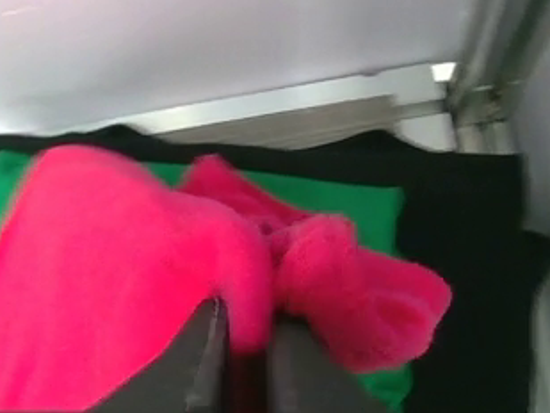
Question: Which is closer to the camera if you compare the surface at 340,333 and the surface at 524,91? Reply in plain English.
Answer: The surface at 340,333 is closer.

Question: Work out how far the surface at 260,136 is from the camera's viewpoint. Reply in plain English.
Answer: Its depth is about 36.7 cm.

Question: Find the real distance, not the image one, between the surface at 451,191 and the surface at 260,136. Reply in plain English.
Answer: They're about 10.5 cm apart.

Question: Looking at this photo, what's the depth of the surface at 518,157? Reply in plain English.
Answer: The camera is 32.5 cm from the surface at 518,157.

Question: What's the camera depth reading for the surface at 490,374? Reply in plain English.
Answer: 29.0 cm.

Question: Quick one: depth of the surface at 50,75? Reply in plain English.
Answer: I'd estimate 32.2 cm.

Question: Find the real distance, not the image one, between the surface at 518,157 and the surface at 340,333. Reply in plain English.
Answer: ~22.4 cm

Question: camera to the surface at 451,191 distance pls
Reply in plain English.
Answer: 31.6 cm.

